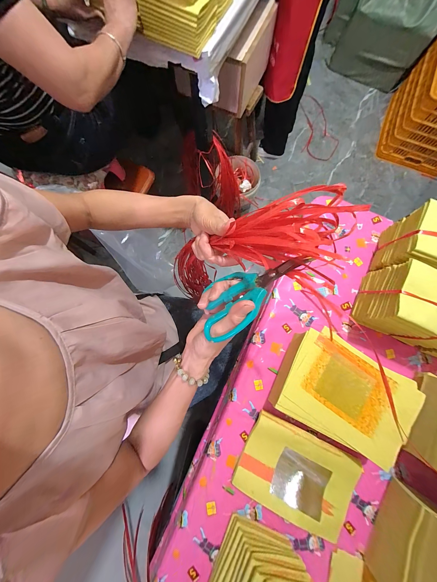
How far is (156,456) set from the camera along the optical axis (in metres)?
0.325

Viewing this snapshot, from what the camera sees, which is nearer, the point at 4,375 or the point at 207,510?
the point at 4,375

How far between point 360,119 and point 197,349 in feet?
6.753

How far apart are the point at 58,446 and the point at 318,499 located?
0.490m

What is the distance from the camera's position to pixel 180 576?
382 mm

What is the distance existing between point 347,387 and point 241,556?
33.6cm

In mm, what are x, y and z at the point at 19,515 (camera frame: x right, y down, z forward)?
(-154, 175, 161)

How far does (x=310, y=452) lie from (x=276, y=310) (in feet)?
0.970

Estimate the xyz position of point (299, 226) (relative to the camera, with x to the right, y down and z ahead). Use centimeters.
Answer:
(8.8, -7.1, 22.6)

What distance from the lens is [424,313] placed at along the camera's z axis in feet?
1.198

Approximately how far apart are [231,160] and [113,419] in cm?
122.5

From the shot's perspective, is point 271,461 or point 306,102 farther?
point 306,102

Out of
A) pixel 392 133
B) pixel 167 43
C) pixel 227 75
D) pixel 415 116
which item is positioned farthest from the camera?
pixel 392 133

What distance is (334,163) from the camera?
1439mm

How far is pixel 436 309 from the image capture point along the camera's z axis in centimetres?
36.6

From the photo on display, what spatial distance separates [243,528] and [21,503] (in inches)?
15.43

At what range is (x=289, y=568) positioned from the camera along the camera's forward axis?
34.4 centimetres

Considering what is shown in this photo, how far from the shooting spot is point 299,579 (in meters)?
0.337

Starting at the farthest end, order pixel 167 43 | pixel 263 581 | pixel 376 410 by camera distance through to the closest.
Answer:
1. pixel 167 43
2. pixel 376 410
3. pixel 263 581

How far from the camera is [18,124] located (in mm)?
510

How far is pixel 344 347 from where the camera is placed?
42.3 cm

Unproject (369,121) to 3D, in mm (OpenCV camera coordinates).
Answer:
(1067, -1202, 1471)

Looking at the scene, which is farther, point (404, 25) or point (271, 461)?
point (404, 25)
